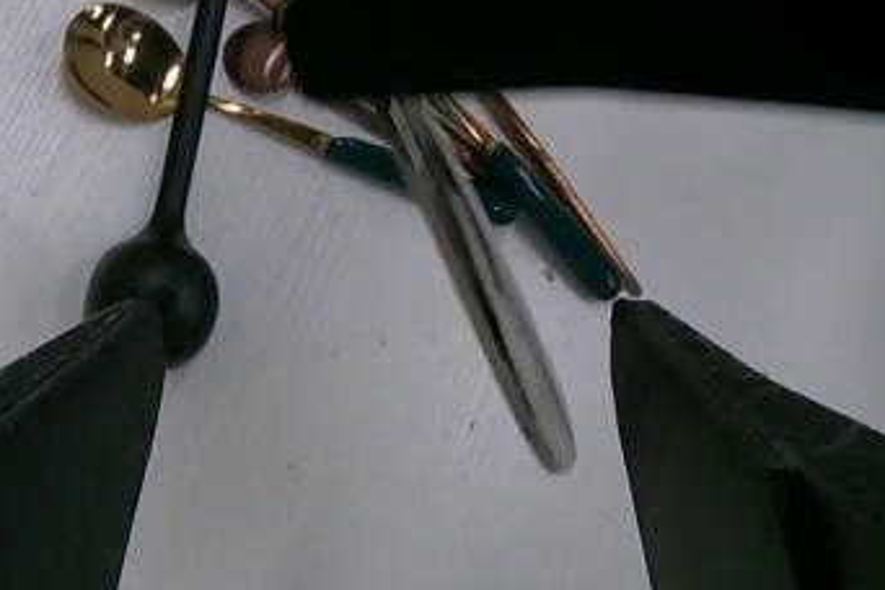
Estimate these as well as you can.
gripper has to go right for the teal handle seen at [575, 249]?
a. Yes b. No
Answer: a. Yes
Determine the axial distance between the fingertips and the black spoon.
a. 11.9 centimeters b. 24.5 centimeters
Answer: a. 11.9 centimeters
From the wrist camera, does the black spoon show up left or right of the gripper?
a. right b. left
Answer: b. left
